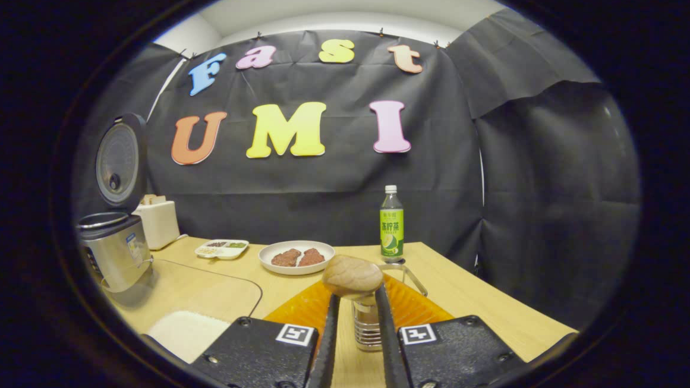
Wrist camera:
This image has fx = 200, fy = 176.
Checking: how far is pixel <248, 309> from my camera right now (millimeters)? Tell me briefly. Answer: Measured from the camera, pixel <248, 309> is 225 millimeters away.
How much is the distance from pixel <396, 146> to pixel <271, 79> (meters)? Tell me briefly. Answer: The distance from pixel <396, 146> to pixel <271, 79> is 0.750 meters.
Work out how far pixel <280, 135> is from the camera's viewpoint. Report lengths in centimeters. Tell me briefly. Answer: Pixel <280, 135> lies at roughly 76.4 centimeters from the camera.
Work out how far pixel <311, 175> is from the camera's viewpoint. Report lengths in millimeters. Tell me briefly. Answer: Measured from the camera, pixel <311, 175> is 756 millimeters away.
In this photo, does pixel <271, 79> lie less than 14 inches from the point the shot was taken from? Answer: No.
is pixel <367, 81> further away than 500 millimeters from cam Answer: Yes.
